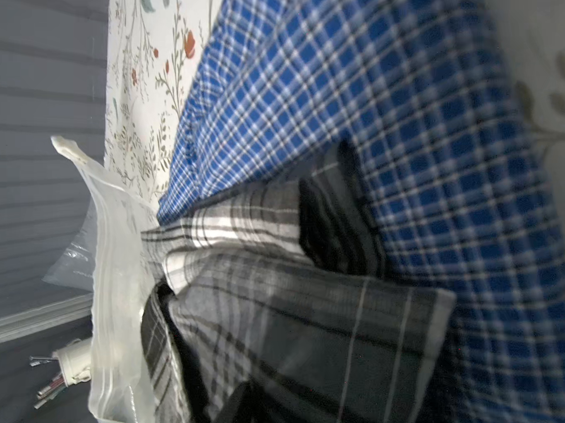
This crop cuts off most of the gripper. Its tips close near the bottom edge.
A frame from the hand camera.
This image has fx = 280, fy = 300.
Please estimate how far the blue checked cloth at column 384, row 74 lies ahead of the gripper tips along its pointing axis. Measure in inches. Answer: 0.4 inches
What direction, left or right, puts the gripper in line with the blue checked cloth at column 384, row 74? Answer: Right
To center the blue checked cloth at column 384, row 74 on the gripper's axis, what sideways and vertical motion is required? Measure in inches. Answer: Right 0.6 inches, up 3.6 inches
